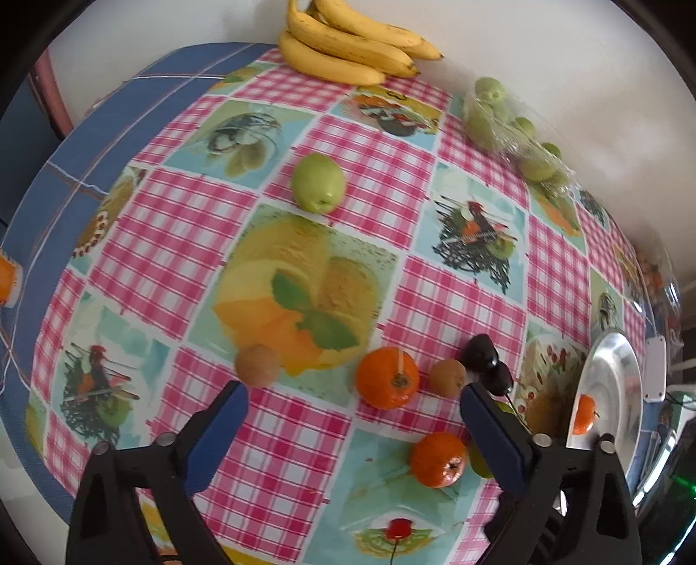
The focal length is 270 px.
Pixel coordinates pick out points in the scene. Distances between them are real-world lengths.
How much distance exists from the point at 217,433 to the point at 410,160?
261 mm

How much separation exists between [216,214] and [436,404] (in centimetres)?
21.5

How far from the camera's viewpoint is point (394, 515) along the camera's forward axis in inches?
5.64

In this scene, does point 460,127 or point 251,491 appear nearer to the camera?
point 251,491

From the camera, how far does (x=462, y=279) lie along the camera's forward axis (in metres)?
0.202

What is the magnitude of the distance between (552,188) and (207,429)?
15.75 inches

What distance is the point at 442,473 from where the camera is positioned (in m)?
0.132

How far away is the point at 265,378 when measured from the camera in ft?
0.463

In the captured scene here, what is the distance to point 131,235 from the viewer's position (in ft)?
0.528

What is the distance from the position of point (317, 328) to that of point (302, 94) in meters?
0.271

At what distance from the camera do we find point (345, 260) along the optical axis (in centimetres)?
18.8

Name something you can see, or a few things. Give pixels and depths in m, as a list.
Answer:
- orange [387, 377]: 0.139 m
- checked tablecloth [175, 227]: 0.171 m
- brown kiwi [256, 364]: 0.138 m

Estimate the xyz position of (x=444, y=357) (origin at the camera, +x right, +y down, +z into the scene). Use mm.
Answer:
(66, 37, 182)

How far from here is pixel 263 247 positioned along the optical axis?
0.179 metres

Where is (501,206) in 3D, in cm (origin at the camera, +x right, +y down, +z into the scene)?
(15.7, -10.5, 23.6)

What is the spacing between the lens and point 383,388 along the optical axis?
13.9cm

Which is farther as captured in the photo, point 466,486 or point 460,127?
point 460,127

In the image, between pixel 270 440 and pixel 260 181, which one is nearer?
pixel 270 440
